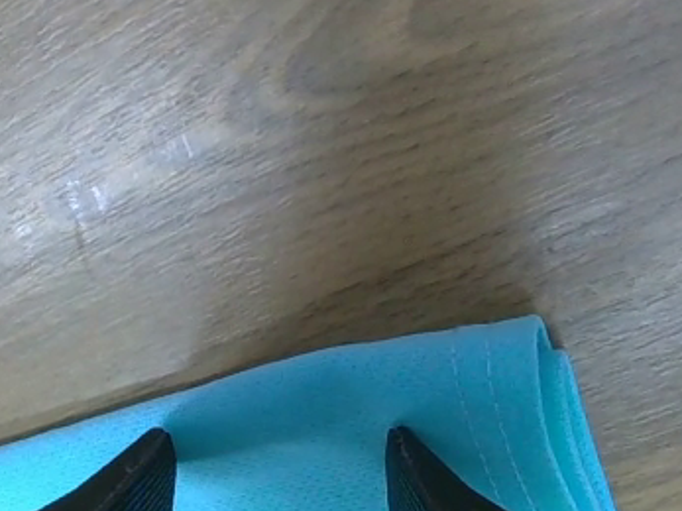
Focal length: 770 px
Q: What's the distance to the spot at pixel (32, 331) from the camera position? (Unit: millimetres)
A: Approx. 153 mm
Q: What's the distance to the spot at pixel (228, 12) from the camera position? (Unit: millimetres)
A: Approx. 131 mm
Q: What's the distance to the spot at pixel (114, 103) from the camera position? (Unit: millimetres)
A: Approx. 138 mm
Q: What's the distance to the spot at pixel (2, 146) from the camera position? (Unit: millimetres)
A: Approx. 143 mm
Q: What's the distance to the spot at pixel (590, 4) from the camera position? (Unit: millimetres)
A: Approx. 124 mm
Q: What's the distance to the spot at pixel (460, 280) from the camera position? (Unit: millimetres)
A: Approx. 139 mm
